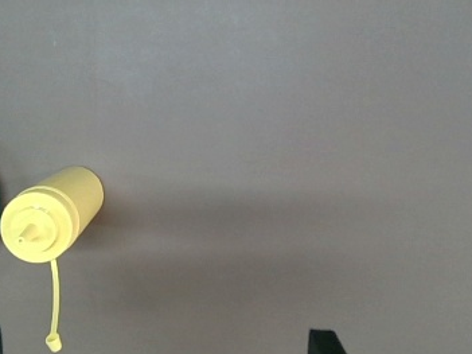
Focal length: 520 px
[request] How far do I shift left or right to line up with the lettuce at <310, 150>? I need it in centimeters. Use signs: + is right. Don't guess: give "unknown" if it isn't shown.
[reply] unknown
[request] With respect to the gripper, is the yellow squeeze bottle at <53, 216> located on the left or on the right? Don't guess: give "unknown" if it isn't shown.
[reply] left
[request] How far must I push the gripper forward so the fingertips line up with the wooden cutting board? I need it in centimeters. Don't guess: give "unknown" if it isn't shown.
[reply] unknown
